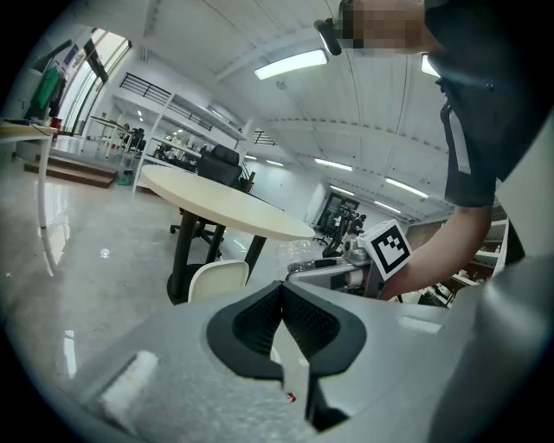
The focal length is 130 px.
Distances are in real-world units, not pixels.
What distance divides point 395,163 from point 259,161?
5353 millimetres

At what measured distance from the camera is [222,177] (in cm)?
148.4

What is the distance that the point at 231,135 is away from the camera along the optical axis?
285.2 centimetres

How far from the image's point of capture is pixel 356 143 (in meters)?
2.688

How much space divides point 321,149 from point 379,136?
217.0cm

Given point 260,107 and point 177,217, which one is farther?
point 260,107

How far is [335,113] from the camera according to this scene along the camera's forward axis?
2102 millimetres

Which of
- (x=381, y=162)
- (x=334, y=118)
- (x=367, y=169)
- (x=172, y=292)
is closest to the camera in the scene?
(x=172, y=292)

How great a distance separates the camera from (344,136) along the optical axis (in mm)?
2684

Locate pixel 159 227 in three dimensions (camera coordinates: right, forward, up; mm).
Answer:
(-1377, 1217, -113)

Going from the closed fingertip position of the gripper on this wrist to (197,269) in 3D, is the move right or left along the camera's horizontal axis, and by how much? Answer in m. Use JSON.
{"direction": "left", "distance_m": 0.699}

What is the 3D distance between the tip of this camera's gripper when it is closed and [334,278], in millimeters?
92

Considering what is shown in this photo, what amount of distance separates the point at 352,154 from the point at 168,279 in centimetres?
448.5

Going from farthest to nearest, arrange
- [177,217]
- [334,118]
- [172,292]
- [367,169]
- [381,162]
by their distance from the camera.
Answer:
[367,169]
[381,162]
[334,118]
[177,217]
[172,292]

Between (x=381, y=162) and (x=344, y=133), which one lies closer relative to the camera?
(x=344, y=133)

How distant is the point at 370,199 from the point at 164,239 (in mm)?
6412

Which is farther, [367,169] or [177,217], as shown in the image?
[367,169]

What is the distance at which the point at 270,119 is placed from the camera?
3370 mm

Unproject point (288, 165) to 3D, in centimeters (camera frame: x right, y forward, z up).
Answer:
(45.6, 553.2, 232.1)

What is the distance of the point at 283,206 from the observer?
19.040 ft

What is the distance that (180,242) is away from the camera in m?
0.568

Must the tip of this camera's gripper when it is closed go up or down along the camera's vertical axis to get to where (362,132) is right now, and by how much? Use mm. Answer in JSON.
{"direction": "up", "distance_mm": 1747}

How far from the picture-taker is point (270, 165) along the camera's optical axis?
5.819 m

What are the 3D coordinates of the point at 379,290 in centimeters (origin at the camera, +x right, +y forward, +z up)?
(14.4, 14.5, -10.3)

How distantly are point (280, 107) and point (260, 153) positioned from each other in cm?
304.6

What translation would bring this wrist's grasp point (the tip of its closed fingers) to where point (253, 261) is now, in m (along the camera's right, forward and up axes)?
(-0.161, 0.662, -0.213)

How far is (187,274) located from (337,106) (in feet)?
10.804
